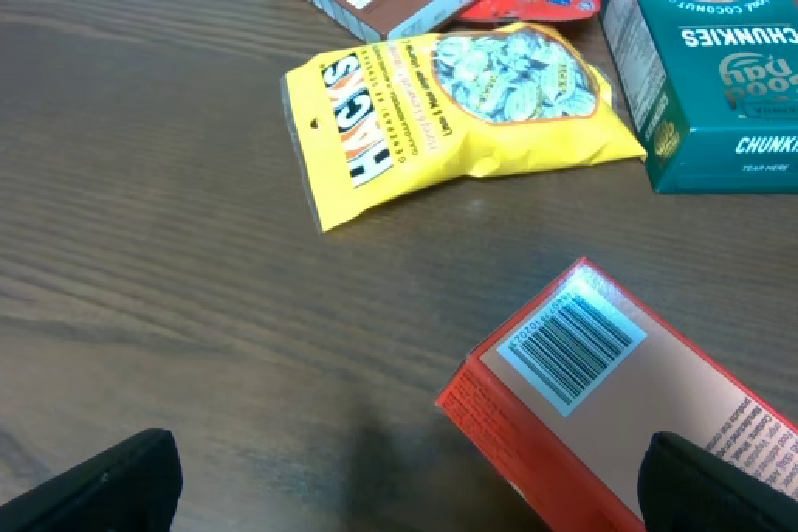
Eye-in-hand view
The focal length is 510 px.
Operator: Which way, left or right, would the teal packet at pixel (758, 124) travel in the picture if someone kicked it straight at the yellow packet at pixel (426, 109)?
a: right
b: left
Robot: b
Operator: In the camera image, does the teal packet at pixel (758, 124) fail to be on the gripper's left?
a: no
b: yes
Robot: b
